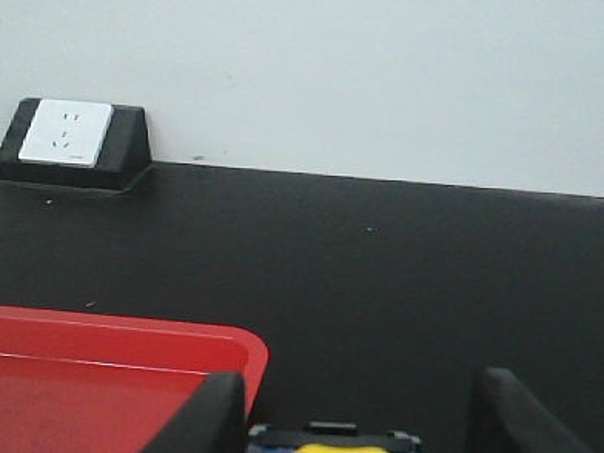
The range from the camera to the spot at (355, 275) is 28.1 in.
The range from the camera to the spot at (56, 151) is 34.6 in.
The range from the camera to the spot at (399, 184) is 35.3 in.
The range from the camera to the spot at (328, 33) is 33.0 in.
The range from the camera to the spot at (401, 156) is 35.1 in.
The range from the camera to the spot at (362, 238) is 30.7 in.
